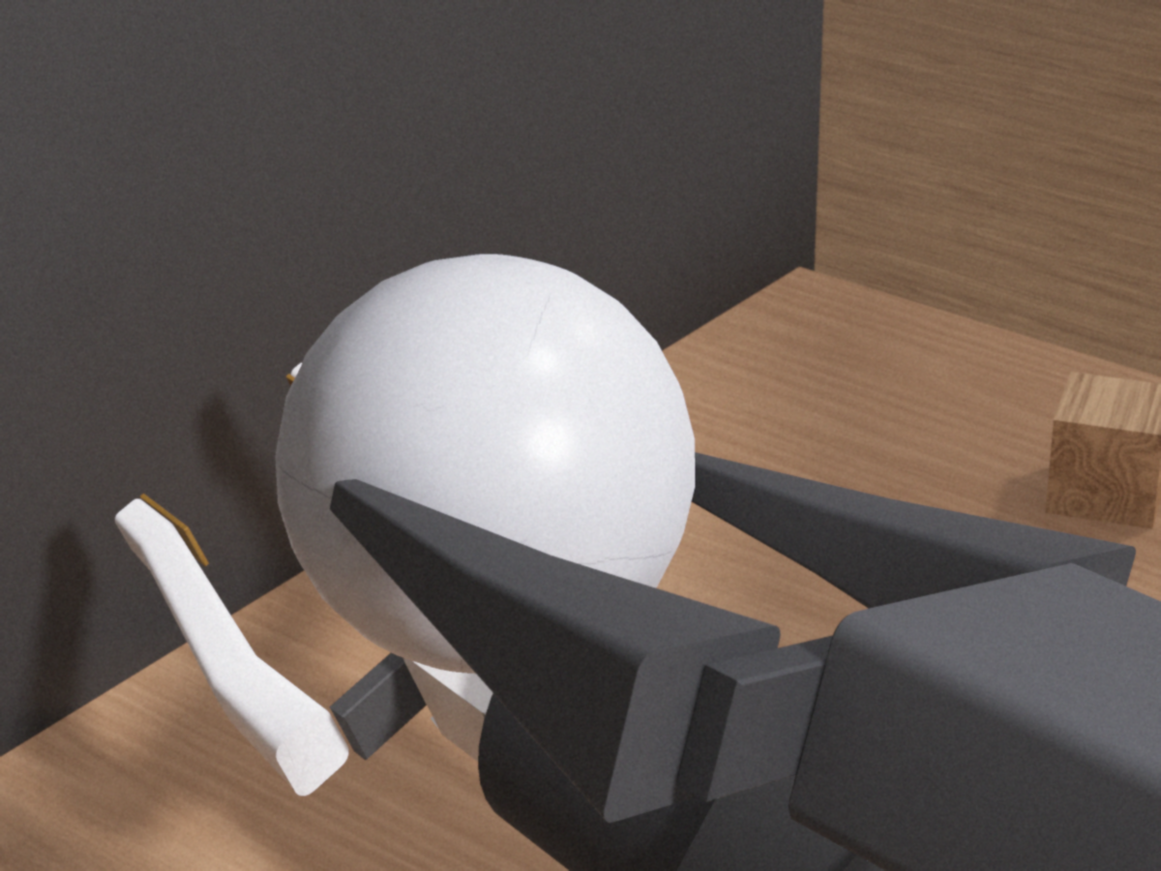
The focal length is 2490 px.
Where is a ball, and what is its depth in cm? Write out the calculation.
Pixel: (485, 432)
Endpoints: (290, 542), (666, 364)
Size in the image = √((666 − 290)² + (542 − 364)²) = 416 px
Actual size ≈ 6.4 cm
Distance = focal length × actual size / size in the image = 2490 × 6.4 / 416 = 38.3 cm
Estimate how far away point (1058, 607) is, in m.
0.341
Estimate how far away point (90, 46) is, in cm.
70.8
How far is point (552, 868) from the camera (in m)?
0.713
